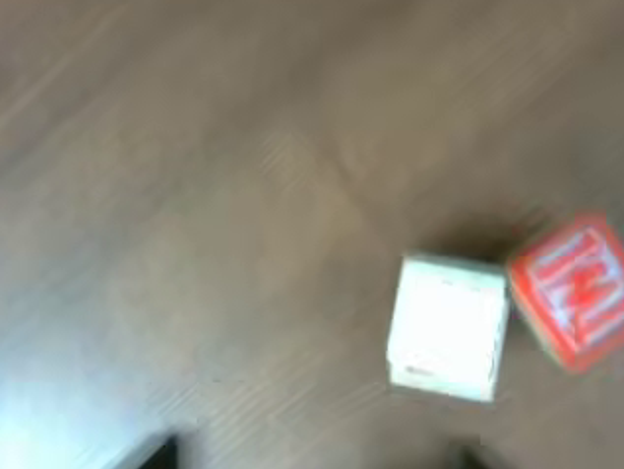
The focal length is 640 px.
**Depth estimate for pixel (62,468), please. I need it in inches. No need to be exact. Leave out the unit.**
9

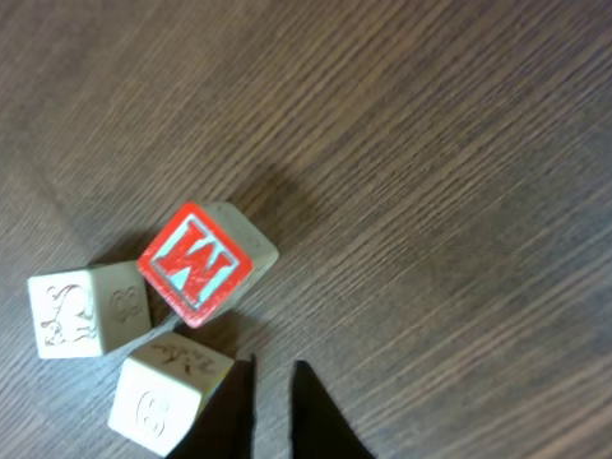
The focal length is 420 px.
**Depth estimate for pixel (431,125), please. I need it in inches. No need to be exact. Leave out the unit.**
5

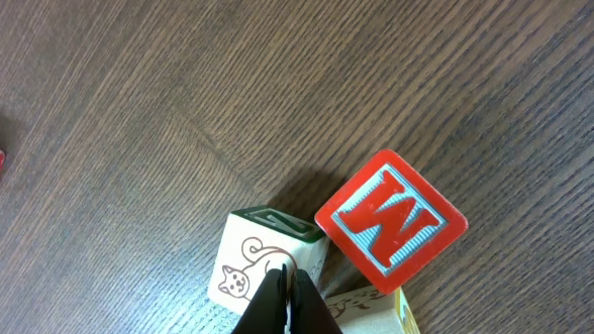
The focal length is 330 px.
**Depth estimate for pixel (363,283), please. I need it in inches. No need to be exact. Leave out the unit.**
5

